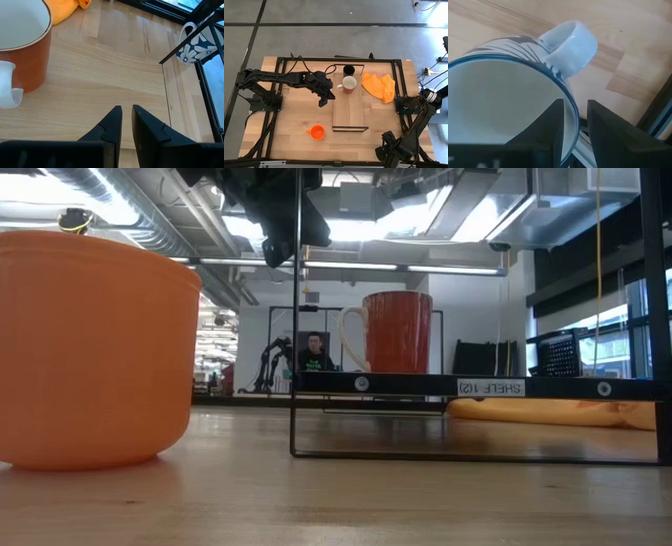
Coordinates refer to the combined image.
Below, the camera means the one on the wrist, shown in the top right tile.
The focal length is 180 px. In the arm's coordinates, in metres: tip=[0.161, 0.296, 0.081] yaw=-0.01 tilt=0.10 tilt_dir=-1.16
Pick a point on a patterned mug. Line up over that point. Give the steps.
Patterned mug: pixel (503, 94)
Spot straight below the gripper: (566, 53)
Error right in the image ≈ -0.048 m
Error up in the image ≈ 0.001 m
Image right, in the arm's axes = (cos(yaw), sin(yaw)) = (cos(-0.01), sin(-0.01)) = (1.000, -0.010)
Image up, in the arm's axes = (-sin(yaw), cos(yaw)) = (0.010, 1.000)
Move = error right * image right + error up * image up = -0.048 * (1.000, -0.010) + 0.001 * (0.010, 1.000) = (-0.048, 0.001) m
Target = tip + move = (0.161, 0.296) + (-0.048, 0.001) = (0.113, 0.297) m
Distance to move = sqrt((-0.048)^2 + 0.001^2) = 0.048 m
Lined up before the move (within 0.02 m)? 0.048 >= 0.02, so no
